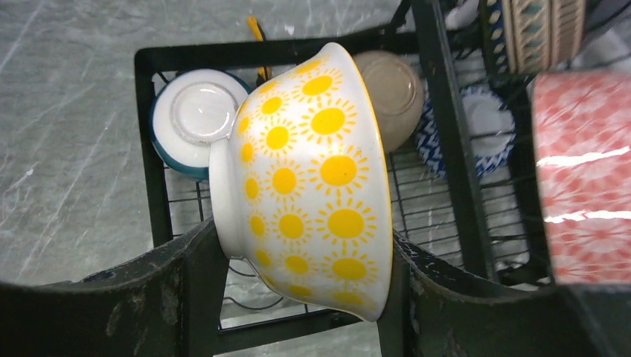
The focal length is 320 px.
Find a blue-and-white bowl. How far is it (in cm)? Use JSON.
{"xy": [198, 102], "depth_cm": 28.4}
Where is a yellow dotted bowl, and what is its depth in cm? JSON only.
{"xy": [300, 193], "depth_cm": 9.9}
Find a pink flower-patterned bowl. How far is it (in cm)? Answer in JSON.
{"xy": [581, 103], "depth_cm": 12.1}
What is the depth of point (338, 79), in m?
0.104
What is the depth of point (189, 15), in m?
0.383
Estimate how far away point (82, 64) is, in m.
0.358
